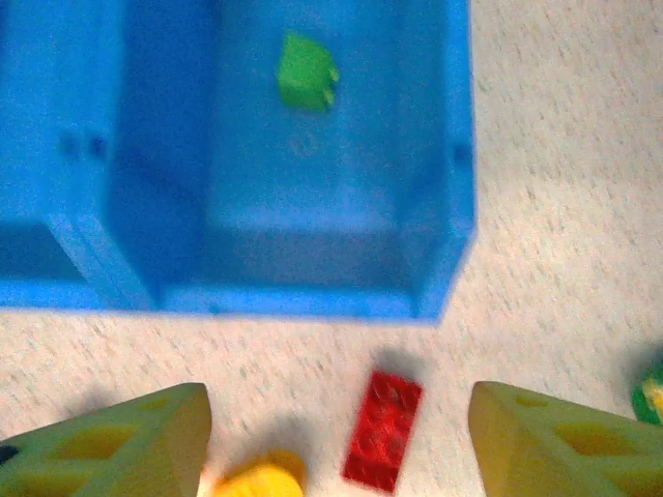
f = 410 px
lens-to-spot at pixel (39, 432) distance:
2.7 in
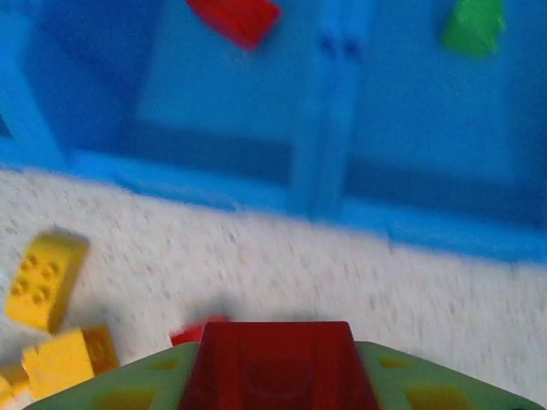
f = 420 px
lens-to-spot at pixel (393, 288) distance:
10.3 in
